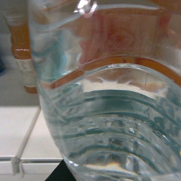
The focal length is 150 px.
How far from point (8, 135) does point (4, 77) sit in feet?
0.84

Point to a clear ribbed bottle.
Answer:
(125, 106)

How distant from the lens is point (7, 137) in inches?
12.77

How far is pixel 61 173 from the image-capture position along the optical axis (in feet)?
0.26

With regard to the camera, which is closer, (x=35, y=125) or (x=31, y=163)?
(x=31, y=163)

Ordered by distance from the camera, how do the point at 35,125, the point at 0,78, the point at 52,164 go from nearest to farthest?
the point at 52,164
the point at 35,125
the point at 0,78

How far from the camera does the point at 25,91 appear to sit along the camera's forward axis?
456mm

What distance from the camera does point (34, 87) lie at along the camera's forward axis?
1.420ft

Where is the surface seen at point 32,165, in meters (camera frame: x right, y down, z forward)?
(-0.107, 0.138, 0.287)

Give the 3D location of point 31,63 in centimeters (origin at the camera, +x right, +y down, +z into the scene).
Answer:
(-14.5, -6.7, 38.9)

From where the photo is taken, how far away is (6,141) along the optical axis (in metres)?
0.32

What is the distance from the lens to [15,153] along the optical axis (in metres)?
0.29

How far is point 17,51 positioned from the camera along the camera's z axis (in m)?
0.38

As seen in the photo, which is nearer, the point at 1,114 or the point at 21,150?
the point at 21,150

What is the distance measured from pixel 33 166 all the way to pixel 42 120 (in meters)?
0.11

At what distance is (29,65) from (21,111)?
0.12 m

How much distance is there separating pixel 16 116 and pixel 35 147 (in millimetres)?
108

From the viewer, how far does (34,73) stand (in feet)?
1.34
